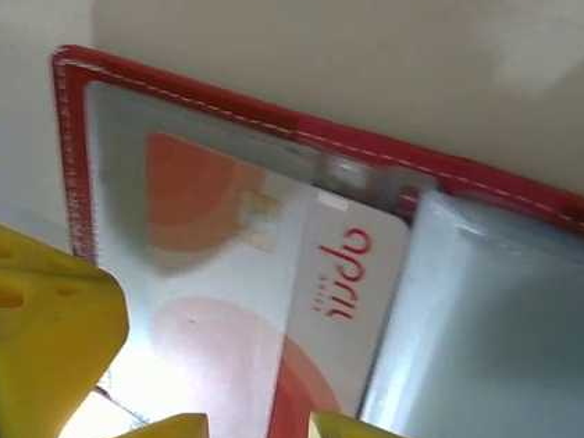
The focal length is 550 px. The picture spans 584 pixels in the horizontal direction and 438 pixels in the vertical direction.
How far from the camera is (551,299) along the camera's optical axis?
0.253ft

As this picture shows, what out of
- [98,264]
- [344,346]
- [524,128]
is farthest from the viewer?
[98,264]

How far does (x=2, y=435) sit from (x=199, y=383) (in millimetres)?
48

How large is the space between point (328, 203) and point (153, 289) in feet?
0.174

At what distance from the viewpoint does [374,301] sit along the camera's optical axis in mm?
93

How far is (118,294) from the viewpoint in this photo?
11.8cm

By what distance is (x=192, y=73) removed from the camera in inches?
4.04

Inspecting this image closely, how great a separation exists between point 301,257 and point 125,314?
47 mm

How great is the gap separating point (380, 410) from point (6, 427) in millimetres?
68

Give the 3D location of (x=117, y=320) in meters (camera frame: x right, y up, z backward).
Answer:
(-0.038, -0.022, -0.117)

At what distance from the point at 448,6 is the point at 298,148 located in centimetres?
3.0

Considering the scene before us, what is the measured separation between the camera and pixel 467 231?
0.079 metres

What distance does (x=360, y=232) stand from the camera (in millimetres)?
90

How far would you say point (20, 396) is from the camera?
9.0 cm

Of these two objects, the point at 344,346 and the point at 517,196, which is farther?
the point at 344,346

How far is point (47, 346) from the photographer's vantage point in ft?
0.314

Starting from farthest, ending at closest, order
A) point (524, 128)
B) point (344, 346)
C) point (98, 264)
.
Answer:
point (98, 264), point (344, 346), point (524, 128)

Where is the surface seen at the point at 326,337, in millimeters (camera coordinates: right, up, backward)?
(6, -22, -102)

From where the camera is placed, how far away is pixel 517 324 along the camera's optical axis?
0.081m

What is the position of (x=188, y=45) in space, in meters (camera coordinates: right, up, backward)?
(-0.019, 0.032, -0.101)

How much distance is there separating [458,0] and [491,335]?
48 mm

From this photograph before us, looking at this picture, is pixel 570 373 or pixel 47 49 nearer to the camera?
pixel 570 373

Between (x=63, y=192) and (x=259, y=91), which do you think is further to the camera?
(x=63, y=192)
